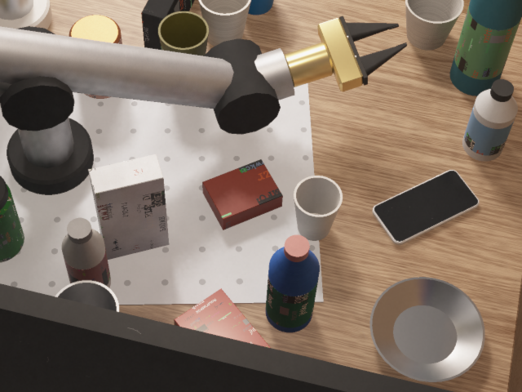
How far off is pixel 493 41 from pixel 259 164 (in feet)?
1.235

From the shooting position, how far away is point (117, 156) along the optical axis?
1532mm

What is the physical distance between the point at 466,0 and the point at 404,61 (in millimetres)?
1030

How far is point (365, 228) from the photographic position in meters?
1.483

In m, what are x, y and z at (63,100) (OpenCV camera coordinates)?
(-0.250, -0.120, 1.340)

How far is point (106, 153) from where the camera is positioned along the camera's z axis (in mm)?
1534

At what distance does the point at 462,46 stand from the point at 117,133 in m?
0.522

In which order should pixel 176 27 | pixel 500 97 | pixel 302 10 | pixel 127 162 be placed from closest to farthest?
pixel 127 162, pixel 500 97, pixel 176 27, pixel 302 10

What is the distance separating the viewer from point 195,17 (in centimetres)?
153.7

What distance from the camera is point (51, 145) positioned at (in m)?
1.436

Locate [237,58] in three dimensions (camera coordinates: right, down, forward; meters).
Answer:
(-0.032, -0.189, 1.462)

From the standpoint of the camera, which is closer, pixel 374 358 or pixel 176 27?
pixel 374 358

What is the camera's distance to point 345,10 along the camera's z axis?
1701 mm

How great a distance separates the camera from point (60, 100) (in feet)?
4.389

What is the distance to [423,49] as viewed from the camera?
166.0cm

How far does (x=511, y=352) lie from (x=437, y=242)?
18.4cm

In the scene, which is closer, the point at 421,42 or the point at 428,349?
the point at 428,349
